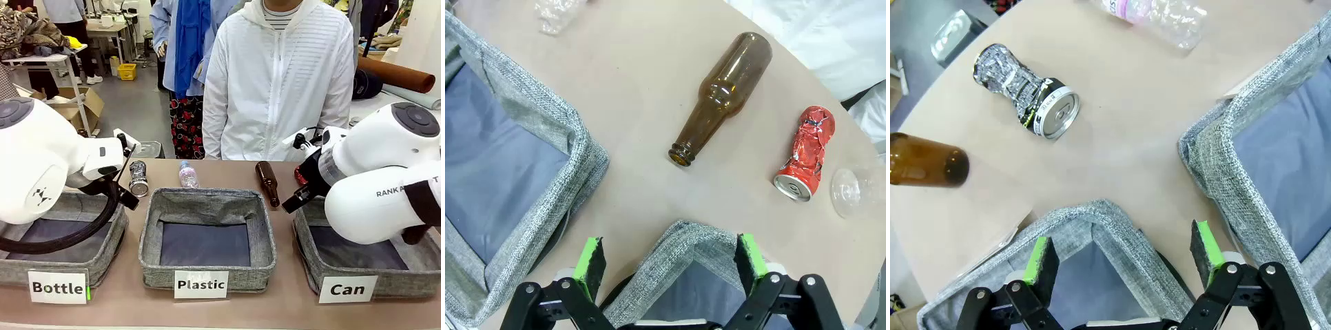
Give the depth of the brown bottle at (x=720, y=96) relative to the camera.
approximately 253 mm
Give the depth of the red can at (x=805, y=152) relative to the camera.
approximately 274 mm
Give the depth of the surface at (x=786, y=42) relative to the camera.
approximately 339 mm
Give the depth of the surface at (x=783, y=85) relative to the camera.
approximately 324 mm
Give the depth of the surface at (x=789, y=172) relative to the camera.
approximately 267 mm
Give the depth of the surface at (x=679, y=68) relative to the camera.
approximately 298 mm
